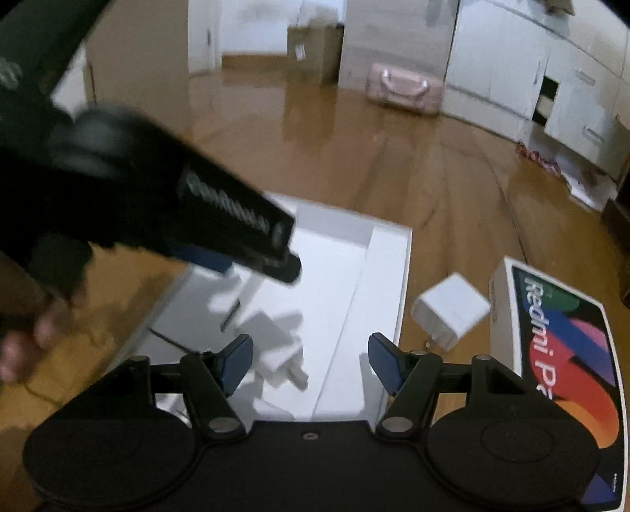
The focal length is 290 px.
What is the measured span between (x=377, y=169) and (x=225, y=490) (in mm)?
512

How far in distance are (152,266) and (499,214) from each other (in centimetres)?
52.2

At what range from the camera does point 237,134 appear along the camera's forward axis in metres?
0.57

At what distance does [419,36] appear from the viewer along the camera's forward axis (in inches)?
31.06

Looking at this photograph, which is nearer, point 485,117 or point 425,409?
point 425,409

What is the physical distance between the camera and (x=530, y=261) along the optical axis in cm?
34.4

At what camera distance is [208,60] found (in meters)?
1.31

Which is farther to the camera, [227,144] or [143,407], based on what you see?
[227,144]

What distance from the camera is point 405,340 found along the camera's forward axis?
9.53 inches

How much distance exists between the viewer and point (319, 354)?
22.3cm

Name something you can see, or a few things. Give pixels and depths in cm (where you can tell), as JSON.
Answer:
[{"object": "printed tablet box lid", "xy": [567, 354]}, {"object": "larger white charger", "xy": [452, 307], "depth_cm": 23.7}, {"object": "small white charger", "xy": [275, 350]}, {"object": "wooden floor", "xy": [452, 189], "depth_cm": 46.7}]

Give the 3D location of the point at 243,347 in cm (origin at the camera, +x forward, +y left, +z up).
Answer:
(12.2, 2.9, -3.1)

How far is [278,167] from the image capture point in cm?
45.8

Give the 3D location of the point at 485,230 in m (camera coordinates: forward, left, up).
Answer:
(0.383, -0.262, 0.068)

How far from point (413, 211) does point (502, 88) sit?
92.3cm

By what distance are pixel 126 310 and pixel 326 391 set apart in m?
0.20

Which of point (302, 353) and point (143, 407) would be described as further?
point (302, 353)

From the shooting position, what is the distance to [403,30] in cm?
79.7
